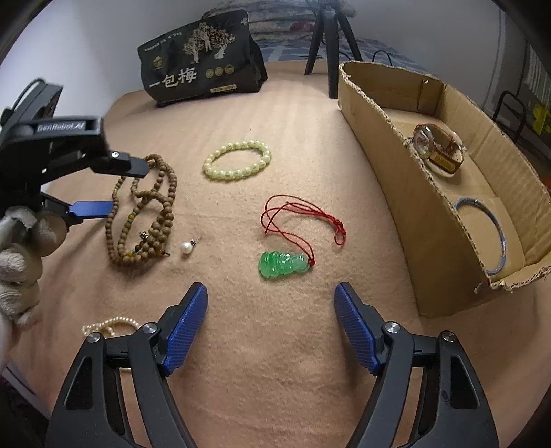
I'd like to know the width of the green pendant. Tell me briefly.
The width of the green pendant is 16 mm.

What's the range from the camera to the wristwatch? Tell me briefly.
The depth of the wristwatch is 138 mm.

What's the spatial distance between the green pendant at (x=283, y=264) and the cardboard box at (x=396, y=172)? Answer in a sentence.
The direct distance between the green pendant and the cardboard box works out to 91 mm.

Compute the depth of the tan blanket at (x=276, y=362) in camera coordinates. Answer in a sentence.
The z-distance from the camera to the tan blanket is 100 mm.

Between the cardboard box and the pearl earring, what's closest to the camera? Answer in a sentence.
The nearer to the camera, of the cardboard box and the pearl earring, is the cardboard box.

